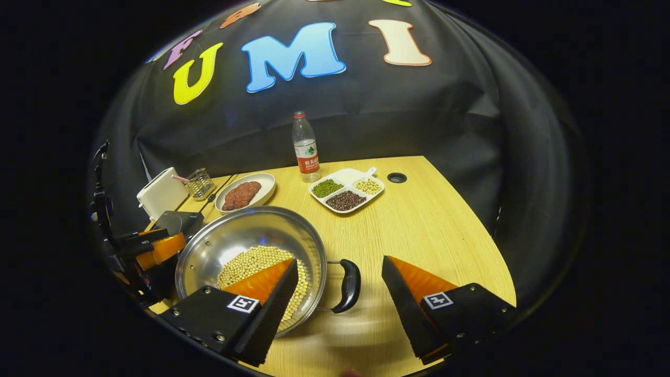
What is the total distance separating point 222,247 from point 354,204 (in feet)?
0.967

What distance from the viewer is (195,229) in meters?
0.305

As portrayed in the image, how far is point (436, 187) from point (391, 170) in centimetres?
14.8

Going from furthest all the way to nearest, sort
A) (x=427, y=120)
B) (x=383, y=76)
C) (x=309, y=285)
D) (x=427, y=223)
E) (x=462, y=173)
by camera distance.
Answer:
(x=462, y=173), (x=427, y=120), (x=383, y=76), (x=427, y=223), (x=309, y=285)

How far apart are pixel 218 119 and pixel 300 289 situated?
697 millimetres

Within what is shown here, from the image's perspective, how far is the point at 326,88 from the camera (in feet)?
1.433

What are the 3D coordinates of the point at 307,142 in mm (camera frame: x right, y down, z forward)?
(-76, -152, 425)

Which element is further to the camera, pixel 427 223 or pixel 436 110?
pixel 436 110

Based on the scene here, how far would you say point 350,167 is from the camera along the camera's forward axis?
54.0cm

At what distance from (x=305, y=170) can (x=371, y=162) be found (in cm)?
22.4

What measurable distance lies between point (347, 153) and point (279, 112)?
0.959 ft

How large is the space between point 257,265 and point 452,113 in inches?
28.43

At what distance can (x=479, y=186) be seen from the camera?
48.2 centimetres

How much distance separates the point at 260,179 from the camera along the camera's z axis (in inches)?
20.86

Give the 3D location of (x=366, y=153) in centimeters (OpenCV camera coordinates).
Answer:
(10.6, -15.6, 56.2)

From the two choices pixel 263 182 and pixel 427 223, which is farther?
pixel 263 182

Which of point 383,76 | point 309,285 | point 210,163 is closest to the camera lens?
point 309,285

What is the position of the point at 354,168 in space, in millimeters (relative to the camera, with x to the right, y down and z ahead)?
(57, -87, 529)

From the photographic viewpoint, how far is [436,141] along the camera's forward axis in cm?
49.7

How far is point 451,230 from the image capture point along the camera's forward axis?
259 mm

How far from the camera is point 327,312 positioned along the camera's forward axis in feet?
0.576

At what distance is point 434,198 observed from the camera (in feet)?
1.134

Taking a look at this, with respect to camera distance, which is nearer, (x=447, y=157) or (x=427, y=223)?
(x=427, y=223)
